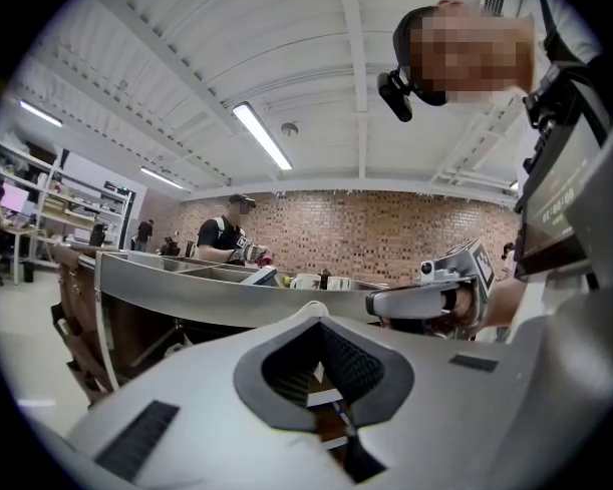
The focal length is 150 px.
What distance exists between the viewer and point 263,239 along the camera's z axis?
2688 millimetres

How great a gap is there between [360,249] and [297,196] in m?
1.42

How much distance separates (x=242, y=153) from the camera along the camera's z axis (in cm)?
223.9

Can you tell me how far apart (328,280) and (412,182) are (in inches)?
99.53

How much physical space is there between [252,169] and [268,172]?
0.40 meters

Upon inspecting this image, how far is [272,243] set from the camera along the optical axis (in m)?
2.62

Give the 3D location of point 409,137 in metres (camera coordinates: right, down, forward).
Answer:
(1.268, -1.331, 1.406)

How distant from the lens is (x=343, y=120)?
143.0 cm

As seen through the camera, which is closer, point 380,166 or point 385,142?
point 385,142

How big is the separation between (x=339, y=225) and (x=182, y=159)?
11.045 ft

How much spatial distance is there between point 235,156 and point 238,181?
0.83 meters

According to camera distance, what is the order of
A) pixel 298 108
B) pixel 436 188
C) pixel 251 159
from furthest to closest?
pixel 251 159 > pixel 436 188 > pixel 298 108

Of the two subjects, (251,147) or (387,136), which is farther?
(251,147)

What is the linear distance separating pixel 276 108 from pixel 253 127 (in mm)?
392

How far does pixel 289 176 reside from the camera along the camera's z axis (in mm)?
2725

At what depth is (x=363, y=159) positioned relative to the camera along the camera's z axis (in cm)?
189.3

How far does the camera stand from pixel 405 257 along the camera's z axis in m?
1.95

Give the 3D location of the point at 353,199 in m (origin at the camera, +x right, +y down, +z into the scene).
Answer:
(0.763, -0.735, 2.333)

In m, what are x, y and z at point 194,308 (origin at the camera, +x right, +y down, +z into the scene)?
(-0.185, 0.104, 0.206)

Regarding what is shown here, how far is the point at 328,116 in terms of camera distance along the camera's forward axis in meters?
1.41

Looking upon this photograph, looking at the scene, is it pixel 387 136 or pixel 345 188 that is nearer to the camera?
pixel 387 136

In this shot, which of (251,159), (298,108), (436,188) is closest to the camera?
(298,108)

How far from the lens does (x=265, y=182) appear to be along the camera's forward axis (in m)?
2.88
